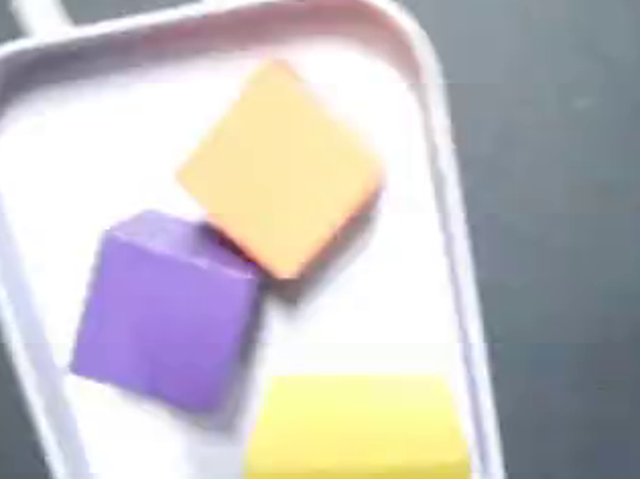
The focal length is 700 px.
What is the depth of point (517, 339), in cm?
14.0
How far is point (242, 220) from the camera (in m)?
0.117
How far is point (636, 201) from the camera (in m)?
0.132
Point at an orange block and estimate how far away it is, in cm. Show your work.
Location: (283, 171)
Opposite edges: (224, 232), (332, 116)
Span in the image = √((332 − 224)² + (232 − 116)²) = 158 px
Physical span ≈ 2.6 cm
Depth = focal length × physical span ÷ span in the image = 700 × 2.6 ÷ 158 = 11.5 cm
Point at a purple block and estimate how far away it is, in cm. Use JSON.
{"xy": [163, 307], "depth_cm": 11.7}
